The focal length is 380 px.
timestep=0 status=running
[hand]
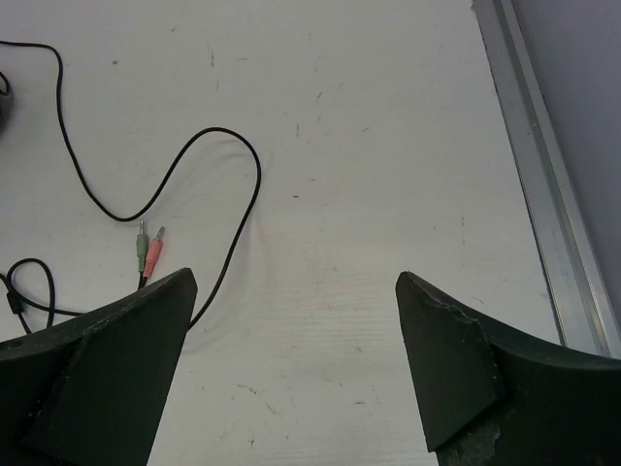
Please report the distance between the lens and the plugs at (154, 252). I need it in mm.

The scene depth at the plugs at (154, 252) is 326 mm.

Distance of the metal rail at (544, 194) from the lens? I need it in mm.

The depth of the metal rail at (544, 194) is 317 mm.

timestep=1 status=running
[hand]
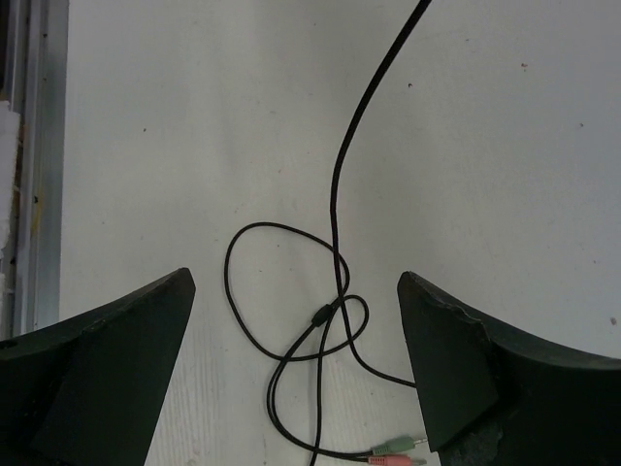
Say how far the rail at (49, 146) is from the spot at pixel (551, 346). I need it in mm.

The vector from the rail at (49, 146) to the spot at pixel (551, 346) has a length of 432 mm.

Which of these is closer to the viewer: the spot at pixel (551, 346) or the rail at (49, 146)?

Comparing the spot at pixel (551, 346) with the rail at (49, 146), the nearer to the camera is the spot at pixel (551, 346).

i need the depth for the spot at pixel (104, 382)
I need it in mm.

Relative to the camera, the spot at pixel (104, 382) sits at a depth of 86 mm.

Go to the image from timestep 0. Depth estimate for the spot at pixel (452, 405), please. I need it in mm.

The distance from the camera to the spot at pixel (452, 405) comes out to 96 mm.

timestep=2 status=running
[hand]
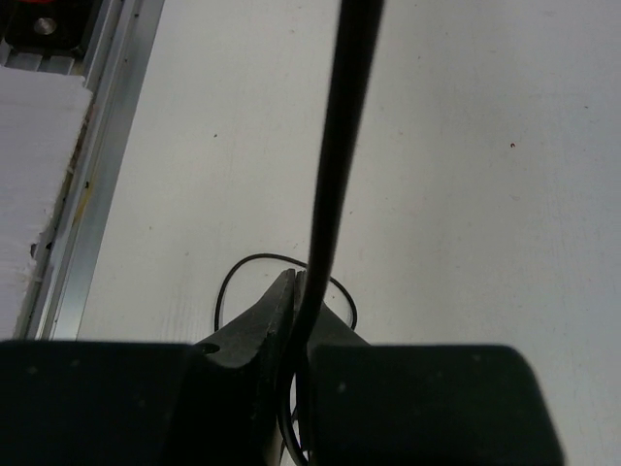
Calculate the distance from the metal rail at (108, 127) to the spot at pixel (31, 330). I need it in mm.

The segment joining the metal rail at (108, 127) and the spot at pixel (31, 330) has a length of 183 mm.

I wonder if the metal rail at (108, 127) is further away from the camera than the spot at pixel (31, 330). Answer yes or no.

yes

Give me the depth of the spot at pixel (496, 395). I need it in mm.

The estimated depth of the spot at pixel (496, 395) from the camera is 33 mm.

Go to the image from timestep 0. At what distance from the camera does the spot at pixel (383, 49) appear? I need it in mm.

The spot at pixel (383, 49) has a depth from the camera of 380 mm.

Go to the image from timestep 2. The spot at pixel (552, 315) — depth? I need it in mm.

The depth of the spot at pixel (552, 315) is 309 mm.

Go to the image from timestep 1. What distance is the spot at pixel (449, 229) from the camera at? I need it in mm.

Measured from the camera, the spot at pixel (449, 229) is 359 mm away.

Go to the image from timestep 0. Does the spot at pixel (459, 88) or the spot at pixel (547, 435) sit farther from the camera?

Between the spot at pixel (459, 88) and the spot at pixel (547, 435), the greater distance from the camera belongs to the spot at pixel (459, 88).

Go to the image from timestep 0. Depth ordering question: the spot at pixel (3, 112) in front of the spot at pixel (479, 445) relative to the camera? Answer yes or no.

no

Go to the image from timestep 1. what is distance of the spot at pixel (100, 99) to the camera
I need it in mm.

The distance from the camera to the spot at pixel (100, 99) is 379 mm.

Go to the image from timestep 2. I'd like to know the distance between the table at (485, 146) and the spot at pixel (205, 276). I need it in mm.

From the table at (485, 146) to the spot at pixel (205, 276) it is 281 mm.

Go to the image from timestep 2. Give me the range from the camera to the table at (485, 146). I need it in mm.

The depth of the table at (485, 146) is 357 mm.

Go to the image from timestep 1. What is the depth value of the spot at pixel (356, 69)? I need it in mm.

Looking through the camera, the spot at pixel (356, 69) is about 409 mm away.

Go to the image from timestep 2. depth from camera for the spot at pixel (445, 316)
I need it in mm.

By my estimate, the spot at pixel (445, 316) is 303 mm from the camera.

